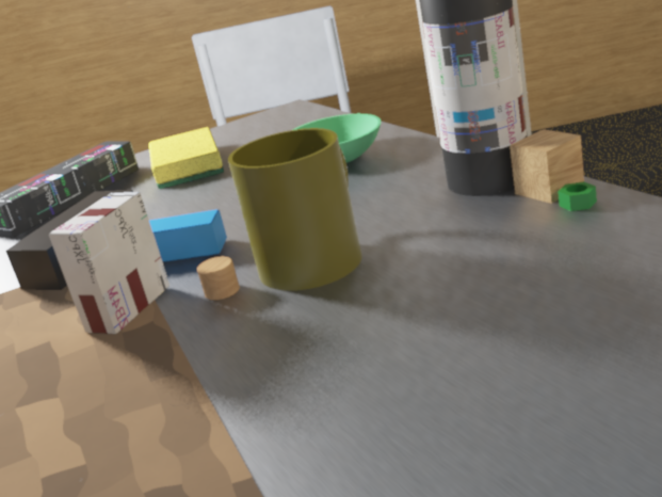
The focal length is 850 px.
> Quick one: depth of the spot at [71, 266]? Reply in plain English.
Close to 61.8 centimetres.
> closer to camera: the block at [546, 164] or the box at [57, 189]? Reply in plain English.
The block is the nearer one.
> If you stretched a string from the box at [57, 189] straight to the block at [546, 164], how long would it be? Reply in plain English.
Somewhere around 53.1 centimetres.
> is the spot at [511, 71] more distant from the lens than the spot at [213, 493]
yes
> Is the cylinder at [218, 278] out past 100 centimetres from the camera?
no
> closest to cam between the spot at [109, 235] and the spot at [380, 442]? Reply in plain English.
The spot at [380, 442] is closer.
